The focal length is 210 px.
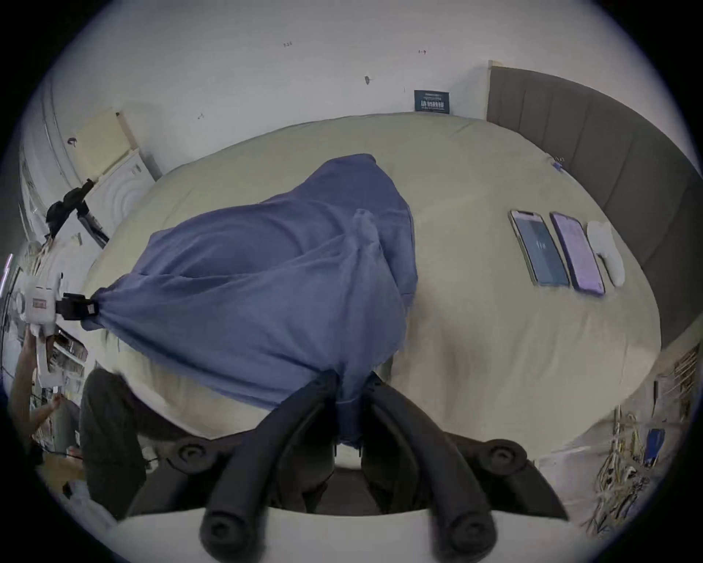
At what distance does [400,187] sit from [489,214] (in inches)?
6.01

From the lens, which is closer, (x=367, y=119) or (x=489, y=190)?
(x=489, y=190)

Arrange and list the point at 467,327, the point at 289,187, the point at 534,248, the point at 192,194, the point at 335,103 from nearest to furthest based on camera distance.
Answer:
1. the point at 467,327
2. the point at 534,248
3. the point at 289,187
4. the point at 192,194
5. the point at 335,103

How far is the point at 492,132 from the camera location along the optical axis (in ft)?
1.55

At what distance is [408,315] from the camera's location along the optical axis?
20.5 centimetres

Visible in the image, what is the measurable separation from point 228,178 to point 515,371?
74.3 centimetres

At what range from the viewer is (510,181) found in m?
0.30

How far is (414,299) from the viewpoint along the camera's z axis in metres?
0.21

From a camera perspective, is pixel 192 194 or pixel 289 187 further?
pixel 192 194

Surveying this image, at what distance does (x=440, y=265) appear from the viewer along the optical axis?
9.08 inches

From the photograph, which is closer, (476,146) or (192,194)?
(476,146)

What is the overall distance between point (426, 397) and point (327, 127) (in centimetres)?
89.3

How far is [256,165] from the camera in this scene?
1.684 ft

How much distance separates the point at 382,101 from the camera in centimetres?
75.1

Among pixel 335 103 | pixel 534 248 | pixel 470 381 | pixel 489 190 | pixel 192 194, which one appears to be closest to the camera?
pixel 470 381

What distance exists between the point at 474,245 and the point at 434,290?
0.09m

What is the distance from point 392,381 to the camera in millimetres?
174

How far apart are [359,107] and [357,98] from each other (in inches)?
2.05

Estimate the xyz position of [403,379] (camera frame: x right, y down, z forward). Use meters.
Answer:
(0.047, 0.089, 0.173)

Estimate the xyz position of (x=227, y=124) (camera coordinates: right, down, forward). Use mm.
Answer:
(-713, -905, 828)

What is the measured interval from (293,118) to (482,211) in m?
1.06

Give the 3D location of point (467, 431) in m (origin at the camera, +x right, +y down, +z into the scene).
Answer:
(0.103, 0.133, 0.134)

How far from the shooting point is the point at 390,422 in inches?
2.46
